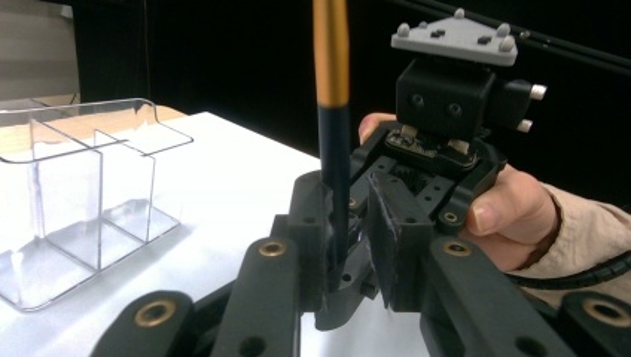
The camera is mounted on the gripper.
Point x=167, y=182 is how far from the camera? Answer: approx. 25.2 centimetres
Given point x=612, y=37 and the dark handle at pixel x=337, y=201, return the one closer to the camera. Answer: the dark handle at pixel x=337, y=201
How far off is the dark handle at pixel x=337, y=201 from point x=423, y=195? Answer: approx. 7.1 centimetres
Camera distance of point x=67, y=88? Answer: approx. 143.5 centimetres
